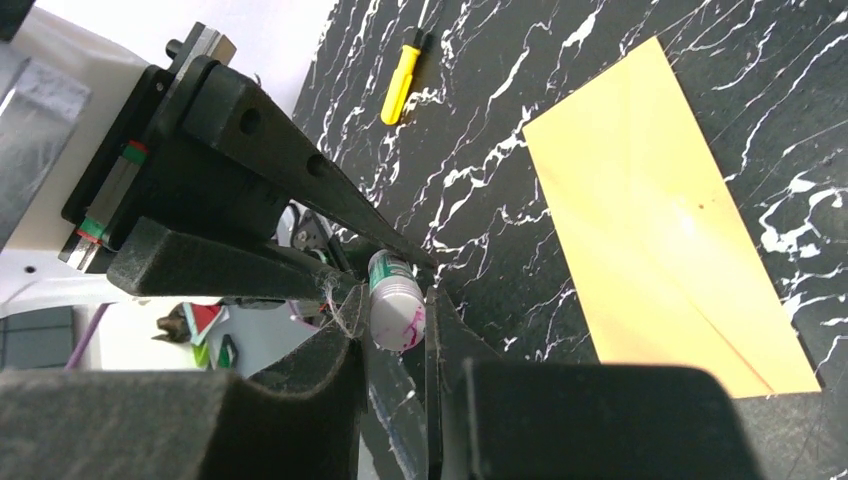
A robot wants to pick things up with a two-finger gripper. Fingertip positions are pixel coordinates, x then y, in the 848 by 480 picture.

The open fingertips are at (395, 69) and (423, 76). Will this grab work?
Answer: Yes

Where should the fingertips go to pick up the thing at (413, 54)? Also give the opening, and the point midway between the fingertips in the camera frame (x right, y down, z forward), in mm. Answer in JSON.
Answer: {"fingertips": [[397, 55], [431, 67]], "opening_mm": 66, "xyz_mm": [-12, -192, 452]}

